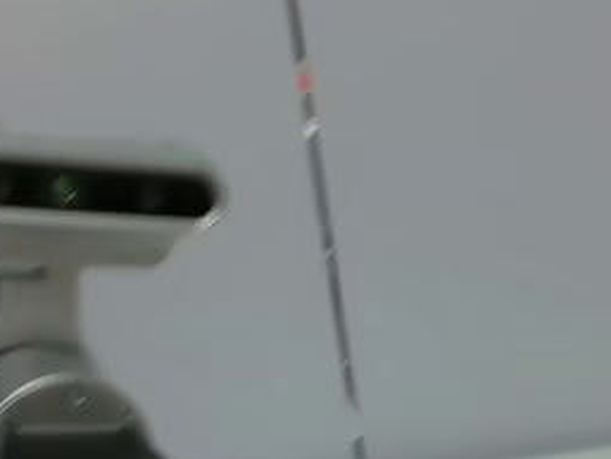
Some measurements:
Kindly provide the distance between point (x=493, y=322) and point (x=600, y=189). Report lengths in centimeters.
10.1 cm.
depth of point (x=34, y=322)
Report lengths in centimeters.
51.3 cm.
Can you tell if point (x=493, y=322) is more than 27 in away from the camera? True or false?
True.
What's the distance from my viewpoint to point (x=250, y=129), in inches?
32.7 in.
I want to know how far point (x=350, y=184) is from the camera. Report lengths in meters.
0.842 m.
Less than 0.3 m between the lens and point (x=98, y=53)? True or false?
False.
